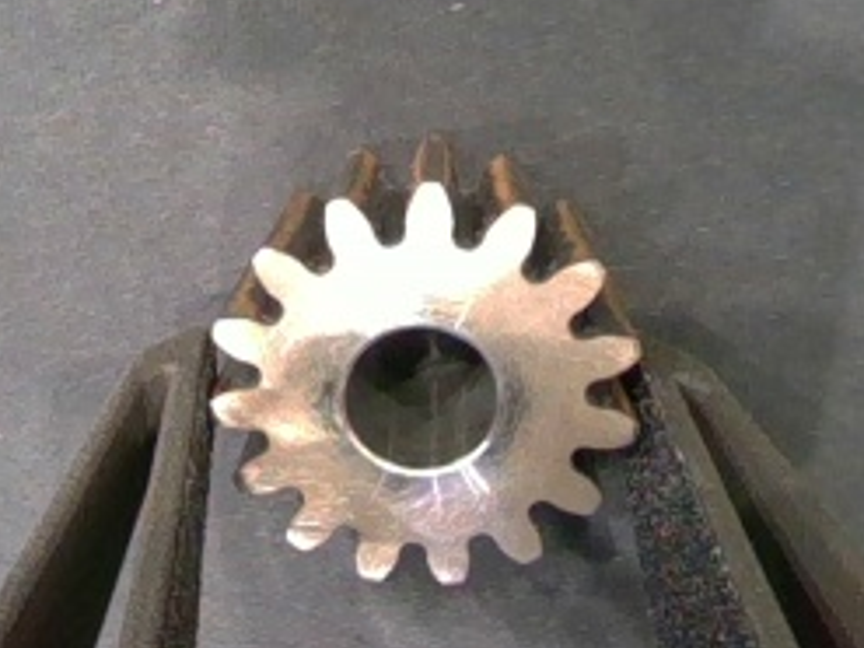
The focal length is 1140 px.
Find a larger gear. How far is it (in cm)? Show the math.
Position in the image: (407, 295)
Edge pixels: (257, 383), (592, 383)
Span in pixels = 592 − 257 = 335 px
Actual span ≈ 3.2 cm
Distance from the camera = focal length × actual span / span in pixels = 1140 × 3.2 / 335 = 10.9 cm
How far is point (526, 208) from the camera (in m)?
0.102
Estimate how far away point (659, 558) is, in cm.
11.0
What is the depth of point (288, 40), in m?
0.126
